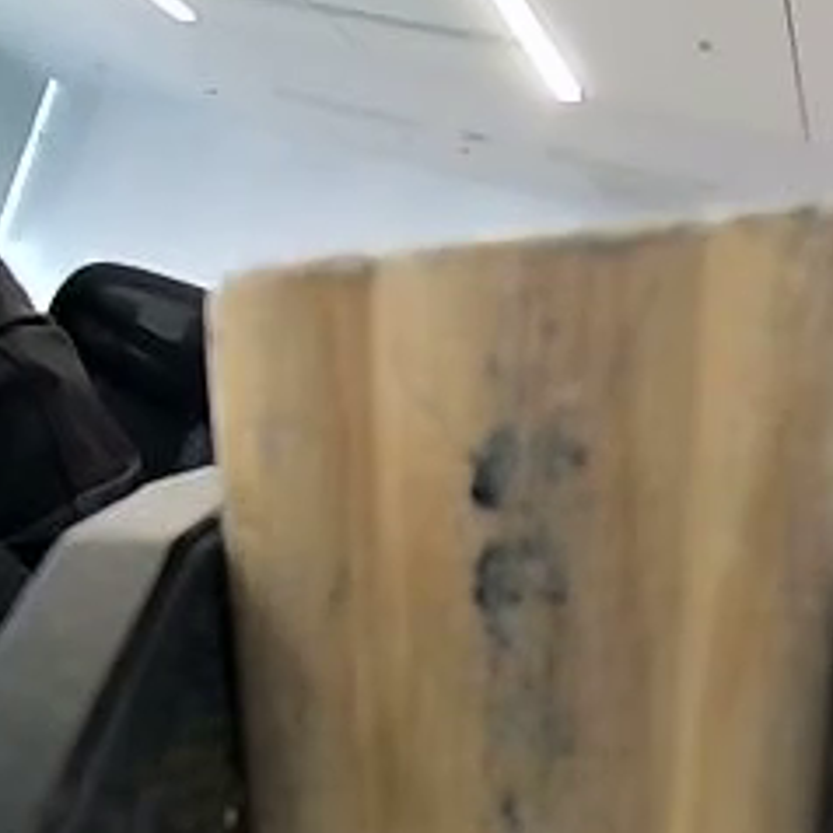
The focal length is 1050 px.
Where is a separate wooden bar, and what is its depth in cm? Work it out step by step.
Location: (544, 474)
Endpoints: (243, 673), (827, 673)
Size in the image = 827 − 243 = 584 px
Real size ≈ 4.1 cm
Depth = focal length × real size / size in the image = 1050 × 4.1 / 584 = 7.4 cm
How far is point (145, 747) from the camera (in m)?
0.06
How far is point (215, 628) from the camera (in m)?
0.07
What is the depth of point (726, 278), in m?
0.07
